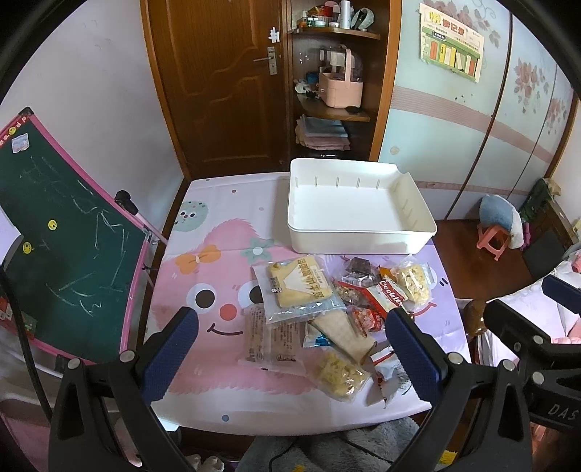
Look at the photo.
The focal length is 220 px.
1. Quick one: depth of the point at (154,148) (inches)?
about 45.8 inches
2. Range to the point at (381,327) (inches)?
about 13.4 inches
3. In this picture, how far from the camera is the point at (313,249) (inches)?
about 17.6 inches
4. Depth check: which is nearer the camera, the point at (416,139) or the point at (398,167)?
the point at (416,139)
5. whats closer to the camera the point at (317,68) or the point at (99,268)
the point at (99,268)
